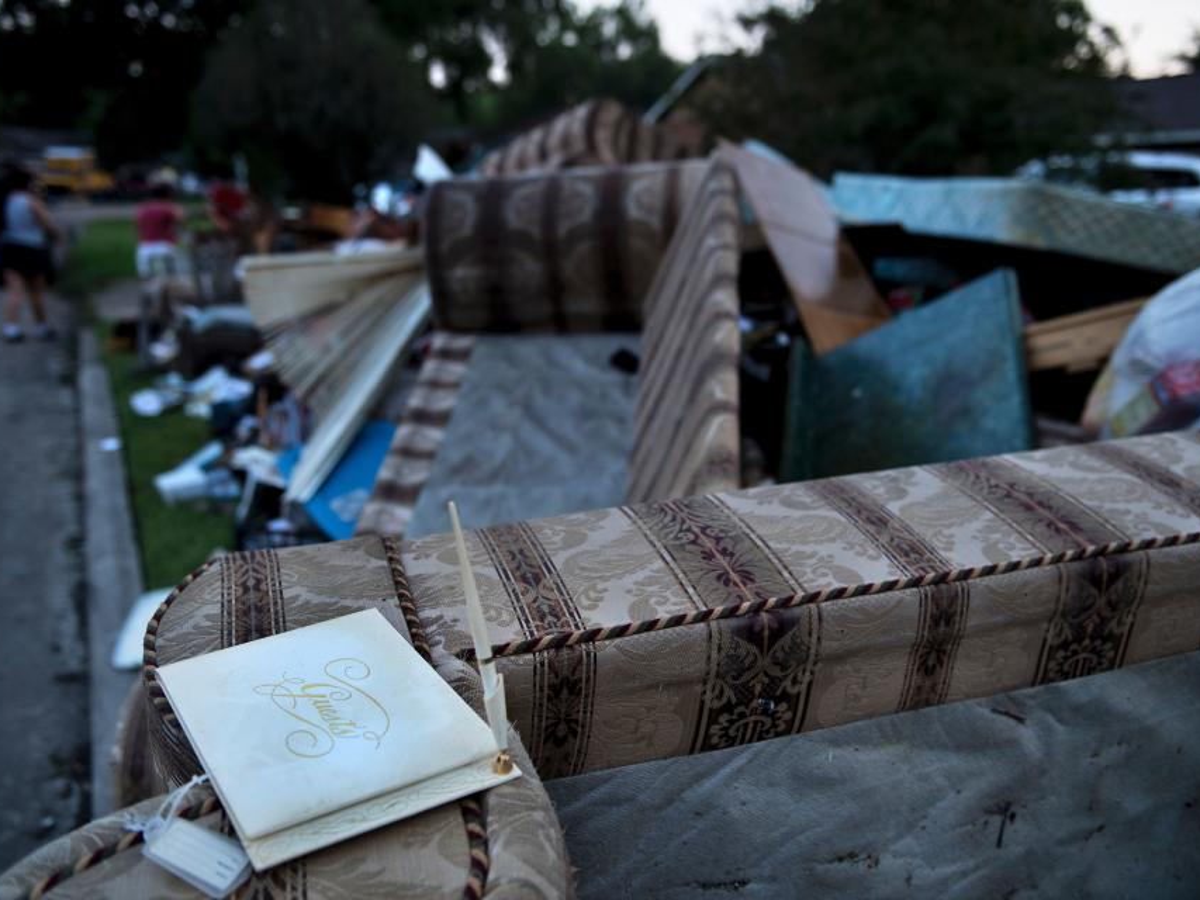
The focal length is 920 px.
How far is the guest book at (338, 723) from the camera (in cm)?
85.2
